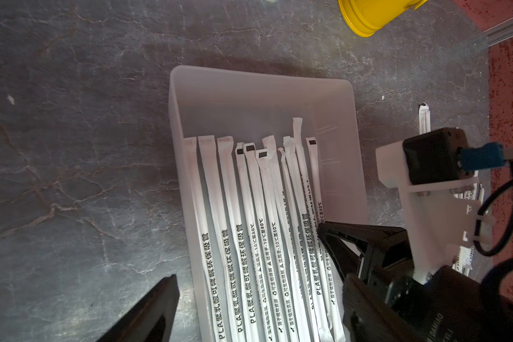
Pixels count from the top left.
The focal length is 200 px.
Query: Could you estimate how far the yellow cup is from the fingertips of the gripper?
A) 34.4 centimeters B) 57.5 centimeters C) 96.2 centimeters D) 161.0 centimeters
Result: A
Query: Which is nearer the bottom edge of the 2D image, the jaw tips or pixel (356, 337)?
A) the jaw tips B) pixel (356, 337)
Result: B
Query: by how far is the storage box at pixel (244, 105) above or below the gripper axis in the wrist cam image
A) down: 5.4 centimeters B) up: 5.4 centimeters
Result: B
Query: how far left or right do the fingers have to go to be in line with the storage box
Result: left: 1.5 centimeters
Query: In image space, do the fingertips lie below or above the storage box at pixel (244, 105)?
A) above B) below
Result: B
